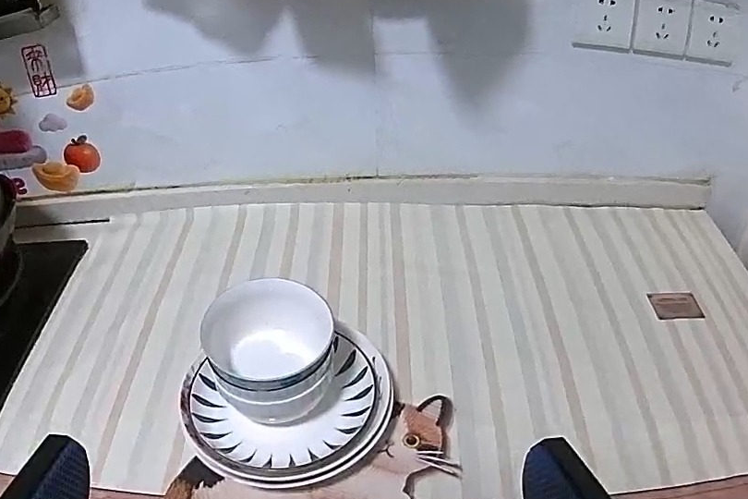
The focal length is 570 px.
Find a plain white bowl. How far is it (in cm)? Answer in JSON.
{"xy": [269, 333], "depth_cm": 55.5}
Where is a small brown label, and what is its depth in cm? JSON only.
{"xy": [669, 303], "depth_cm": 64.0}
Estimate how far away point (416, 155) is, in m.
0.800
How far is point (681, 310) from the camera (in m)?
0.630
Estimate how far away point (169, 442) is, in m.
0.562
